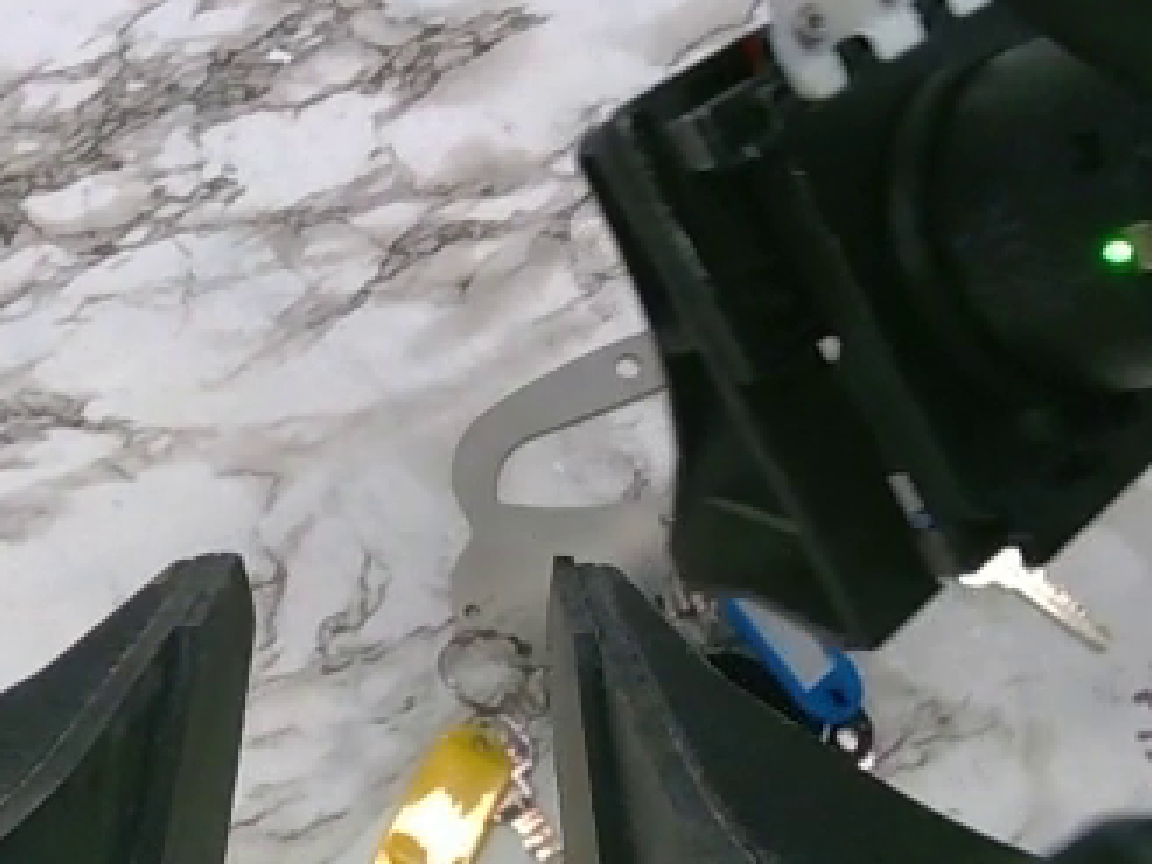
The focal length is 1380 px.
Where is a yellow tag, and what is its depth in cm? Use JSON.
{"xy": [442, 820], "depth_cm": 34.1}
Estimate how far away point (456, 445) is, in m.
0.392
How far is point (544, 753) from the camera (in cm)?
35.0
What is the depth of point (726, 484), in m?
0.273
